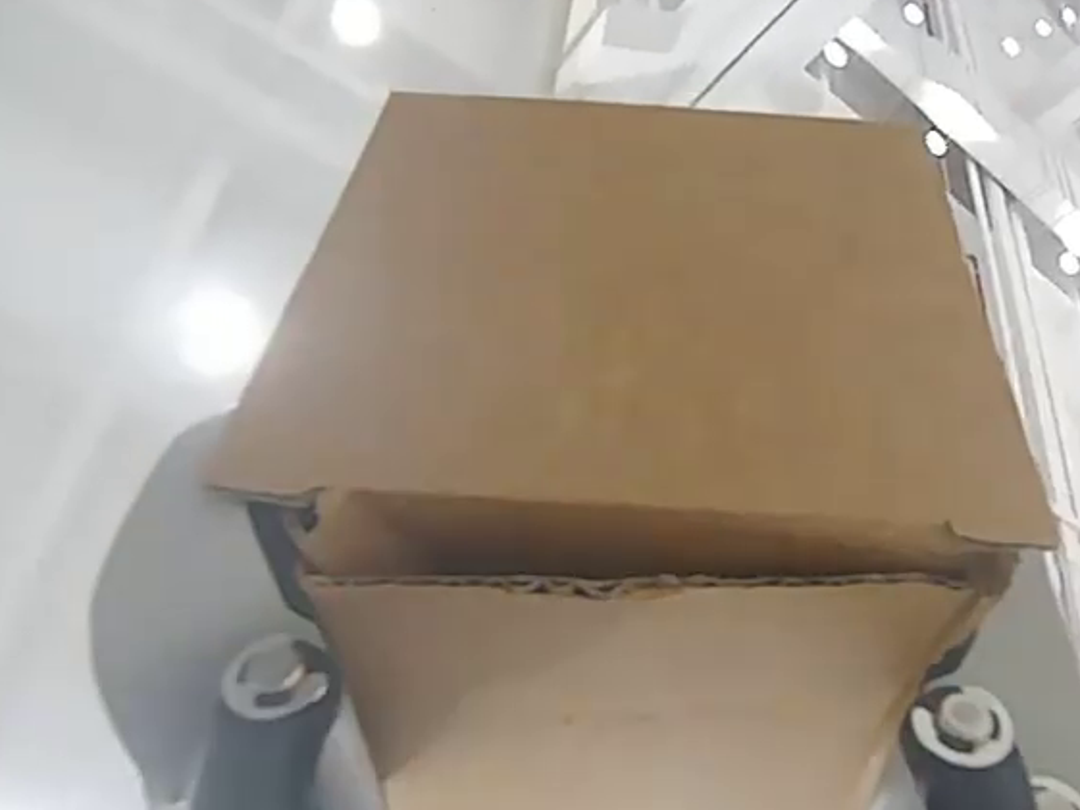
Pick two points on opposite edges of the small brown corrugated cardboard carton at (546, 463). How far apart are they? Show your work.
Real size ≈ 8.2 cm
Opposite edges: (219, 451), (1040, 483)
Size in pixels = √((1040 − 219)² + (483 − 451)²) = 822 px
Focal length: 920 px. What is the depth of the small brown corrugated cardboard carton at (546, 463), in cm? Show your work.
Depth = focal length × real size / size in pixels = 920 × 8.2 / 822 = 9.2 cm
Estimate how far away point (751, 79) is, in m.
7.398
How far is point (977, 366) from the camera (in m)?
0.103
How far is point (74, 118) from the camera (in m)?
5.358
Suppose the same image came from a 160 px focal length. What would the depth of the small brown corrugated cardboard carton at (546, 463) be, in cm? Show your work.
Depth = focal length × real size / size in pixels = 160 × 8.2 / 822 = 1.6 cm
